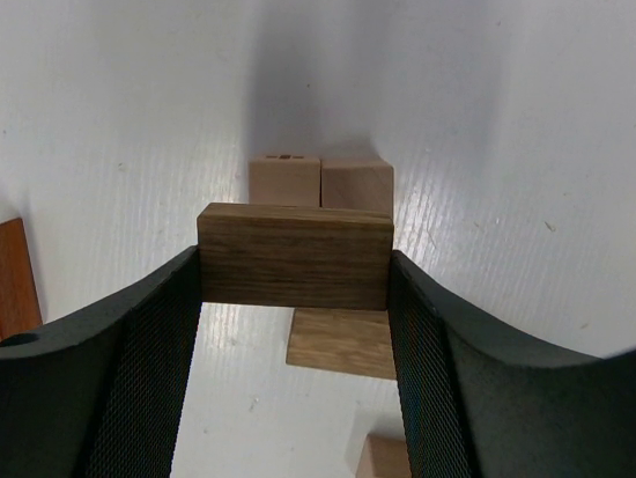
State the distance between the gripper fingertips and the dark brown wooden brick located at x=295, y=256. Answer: 0.5 in
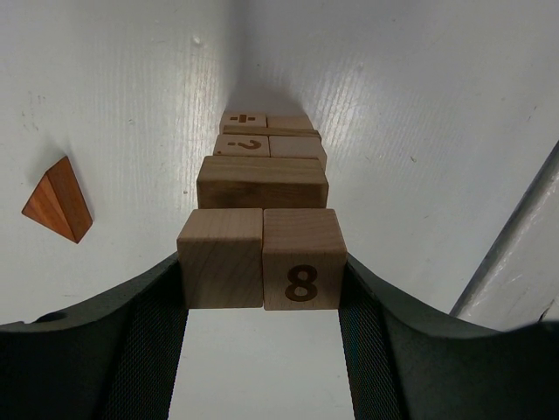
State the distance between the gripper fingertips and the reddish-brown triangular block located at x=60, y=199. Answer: 6.8 in
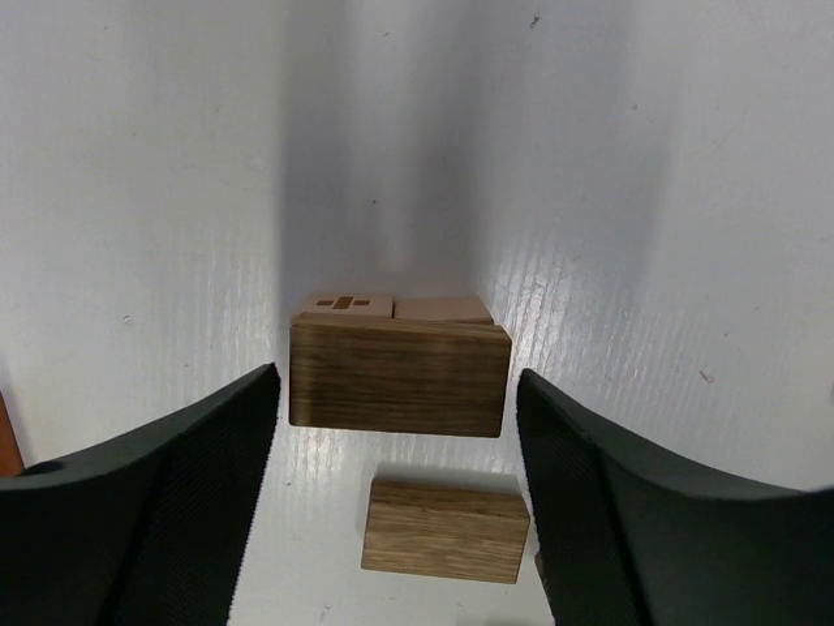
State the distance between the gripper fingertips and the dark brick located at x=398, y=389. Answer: 0.4 in
